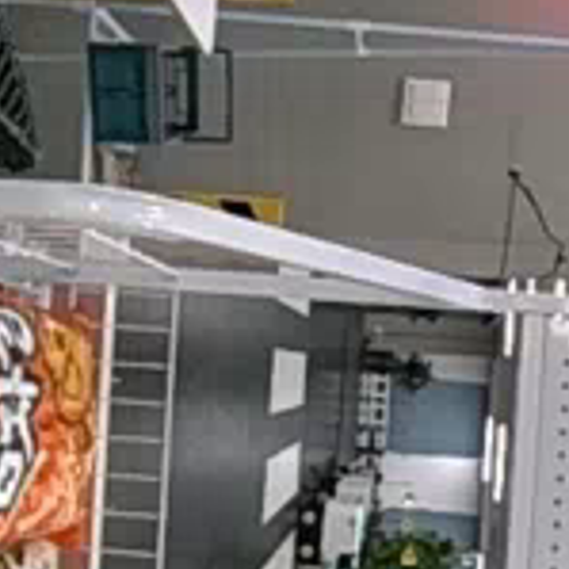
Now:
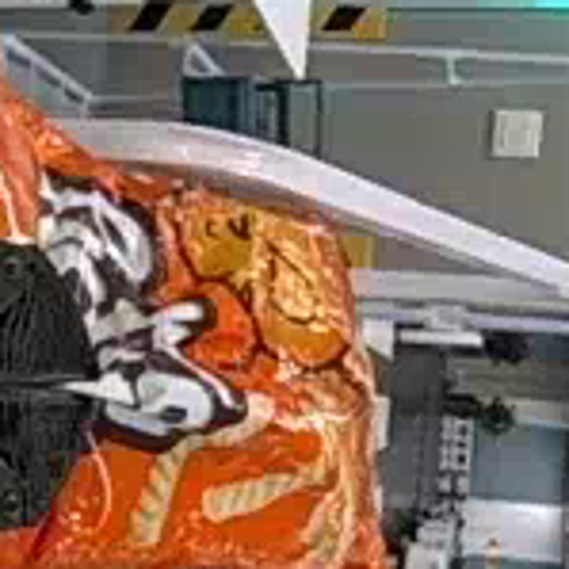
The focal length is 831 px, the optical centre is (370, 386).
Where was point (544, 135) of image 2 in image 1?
[452, 105]
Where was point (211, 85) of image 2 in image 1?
[119, 52]
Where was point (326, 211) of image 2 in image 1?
[221, 252]
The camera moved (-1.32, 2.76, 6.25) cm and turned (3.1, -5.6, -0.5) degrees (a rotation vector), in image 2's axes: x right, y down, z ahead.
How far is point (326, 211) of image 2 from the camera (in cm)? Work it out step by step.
In image 1: (221, 252)
Lens distortion: small
Corrected for the turn = (221, 252) rotated by (-3.1, 5.6, 0.5) degrees = (305, 298)
Shift in y = 298 − 211 = 87 px
Pixels from centre = 298 − 386 = -88 px
Depth = (focal length × move down − pixels from centre × move ahead) / shift = (831 × 2.76 − (-88) × 6.25) / 87 = (2293.56 − (-550)) / 87 = 2843.56 / 87 = 32.7 cm
